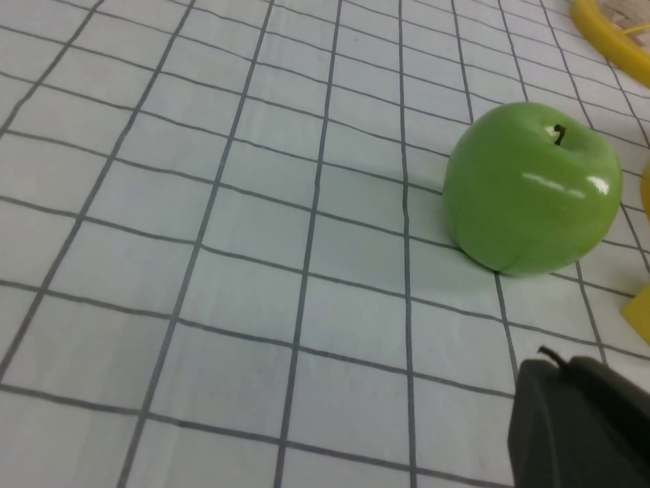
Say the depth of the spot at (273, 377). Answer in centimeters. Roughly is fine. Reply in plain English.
The camera's distance to the spot at (273, 377) comes out to 22 centimetres.
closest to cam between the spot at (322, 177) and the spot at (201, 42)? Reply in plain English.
Of the spot at (322, 177) and the spot at (201, 42), the shallower in depth is the spot at (322, 177).
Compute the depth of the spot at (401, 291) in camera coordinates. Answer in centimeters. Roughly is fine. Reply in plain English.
The spot at (401, 291) is at a depth of 27 centimetres.
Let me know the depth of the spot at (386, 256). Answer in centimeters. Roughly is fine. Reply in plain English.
From the viewpoint of this photo, the spot at (386, 256) is 28 centimetres away.
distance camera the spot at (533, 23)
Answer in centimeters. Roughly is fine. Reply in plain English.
The picture puts the spot at (533, 23) at a depth of 54 centimetres.
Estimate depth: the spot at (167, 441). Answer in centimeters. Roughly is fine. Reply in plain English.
The spot at (167, 441) sits 20 centimetres from the camera.
